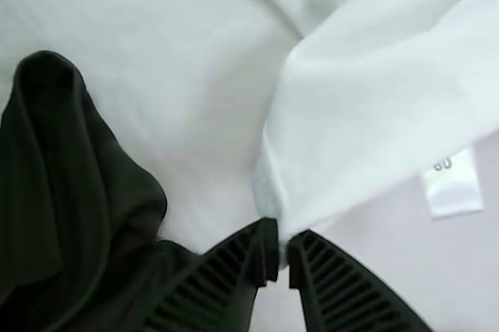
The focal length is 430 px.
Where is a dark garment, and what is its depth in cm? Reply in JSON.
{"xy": [85, 262], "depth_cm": 14.3}
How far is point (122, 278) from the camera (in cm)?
16.5
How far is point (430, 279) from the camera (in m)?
0.193
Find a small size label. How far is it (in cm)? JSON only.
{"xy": [452, 185], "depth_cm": 17.6}
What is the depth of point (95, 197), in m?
0.143
